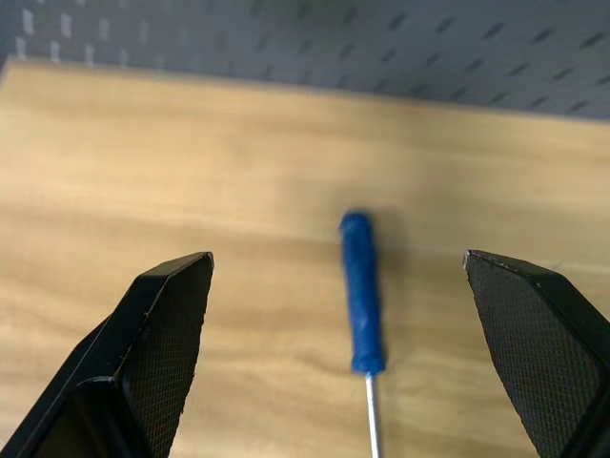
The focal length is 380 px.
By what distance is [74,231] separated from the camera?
22.1cm

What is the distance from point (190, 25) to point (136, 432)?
0.242 metres

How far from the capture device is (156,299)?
0.227 ft

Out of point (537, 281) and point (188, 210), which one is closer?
point (537, 281)

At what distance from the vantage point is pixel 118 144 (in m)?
0.239

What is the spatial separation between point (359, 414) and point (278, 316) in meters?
0.063

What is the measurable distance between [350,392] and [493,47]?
19.8 cm

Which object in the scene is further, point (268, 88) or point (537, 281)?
point (268, 88)

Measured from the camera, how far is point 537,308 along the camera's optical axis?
0.236 ft

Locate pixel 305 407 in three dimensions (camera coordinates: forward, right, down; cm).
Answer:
(18.5, 0.0, 8.7)

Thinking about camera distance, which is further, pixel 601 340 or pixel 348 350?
pixel 348 350

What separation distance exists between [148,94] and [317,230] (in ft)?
0.483

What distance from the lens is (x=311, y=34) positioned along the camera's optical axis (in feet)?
0.722

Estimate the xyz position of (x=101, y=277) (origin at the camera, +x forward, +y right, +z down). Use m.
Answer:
(0.212, -0.116, 0.026)

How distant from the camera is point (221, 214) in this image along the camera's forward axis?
0.220 m

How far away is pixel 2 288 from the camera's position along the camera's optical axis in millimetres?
211

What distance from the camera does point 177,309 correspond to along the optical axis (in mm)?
78

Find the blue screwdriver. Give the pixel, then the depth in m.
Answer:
[362, 291], 0.197 m
